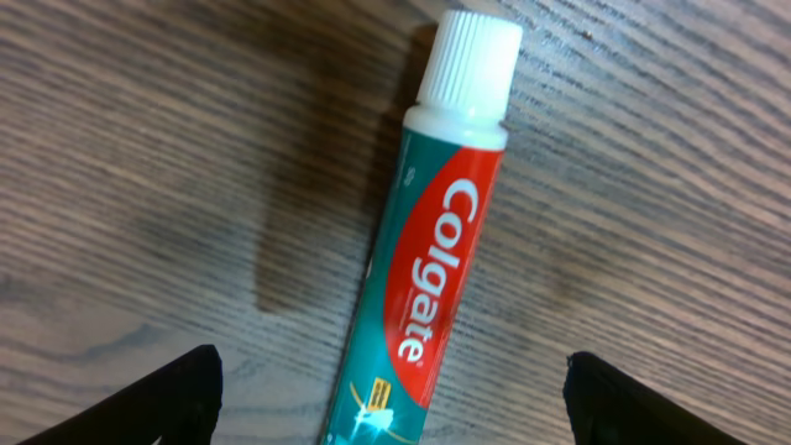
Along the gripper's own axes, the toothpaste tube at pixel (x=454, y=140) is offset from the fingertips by 1.2 centimetres right, 5.3 centimetres up and 0.4 centimetres forward.
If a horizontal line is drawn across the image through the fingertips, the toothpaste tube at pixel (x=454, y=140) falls above it.
